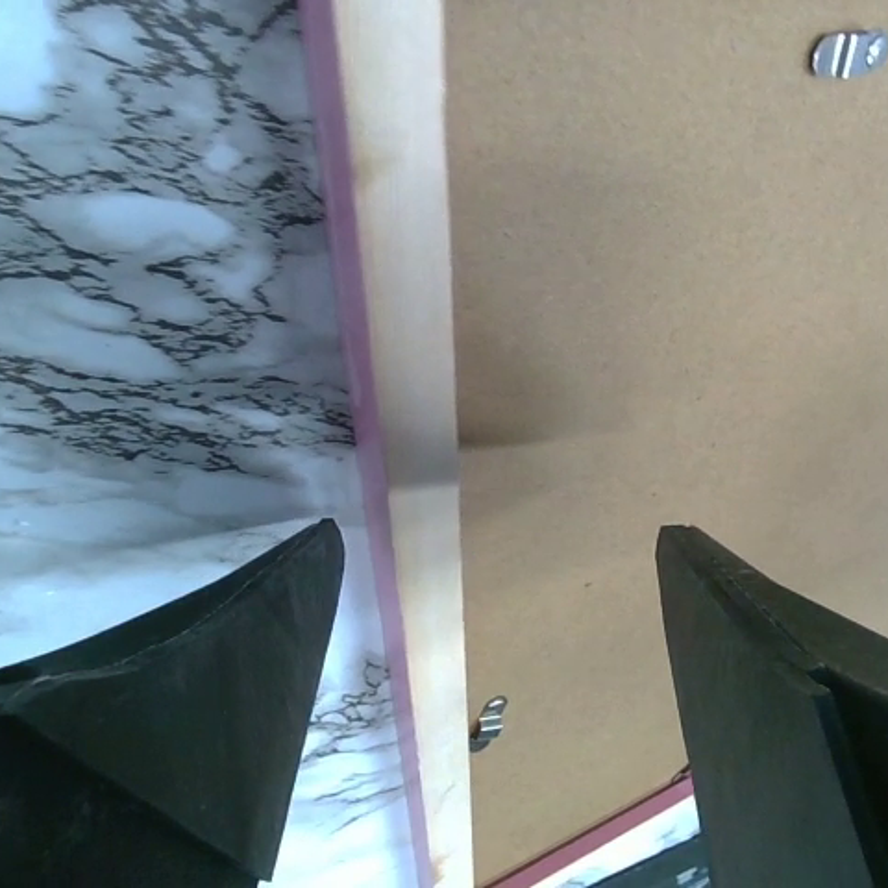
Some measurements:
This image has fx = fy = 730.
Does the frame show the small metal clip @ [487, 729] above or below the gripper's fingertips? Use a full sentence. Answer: The small metal clip @ [487, 729] appears below the gripper's fingertips in the frame.
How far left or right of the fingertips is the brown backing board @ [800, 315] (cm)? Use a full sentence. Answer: Centering the tool tip on the brown backing board @ [800, 315] calls for a sideways translation of 7.5 cm to the right.
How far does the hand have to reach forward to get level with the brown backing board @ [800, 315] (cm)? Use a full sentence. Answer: Measured along the approach axis, the fingertips are short of the brown backing board @ [800, 315] by 6.5 cm.
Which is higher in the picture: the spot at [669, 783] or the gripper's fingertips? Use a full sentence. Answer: In the picture, the gripper's fingertips appear higher than the spot at [669, 783].
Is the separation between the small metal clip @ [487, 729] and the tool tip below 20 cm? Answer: Yes
